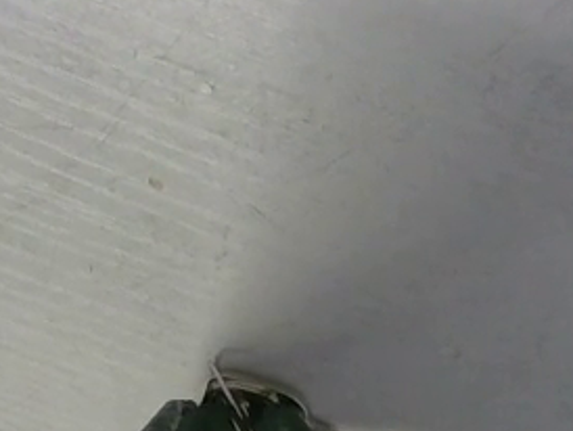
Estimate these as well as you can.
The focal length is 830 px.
> Guess how far the surface at (463, 319) is from the lens.
Options: 60 millimeters | 596 millimeters | 277 millimeters | 129 millimeters
129 millimeters
> I'm checking: the surface at (344, 24) further than 50 millimeters from the camera?
Options: Yes | No
Yes
> How far is it from the surface at (463, 319) over to the surface at (452, 379)?
14 millimeters
> What's the depth of the surface at (505, 237) in this frame?
Options: 37 millimeters | 118 millimeters | 21 millimeters | 66 millimeters
118 millimeters
> Quick check: how far is the surface at (344, 24) from the surface at (111, 82)?
Options: 130 millimeters | 18 millimeters | 67 millimeters | 35 millimeters
35 millimeters
> Any idea how far the surface at (78, 76) is from the surface at (505, 237)?
Options: 30 millimeters | 65 millimeters | 14 millimeters | 139 millimeters
65 millimeters
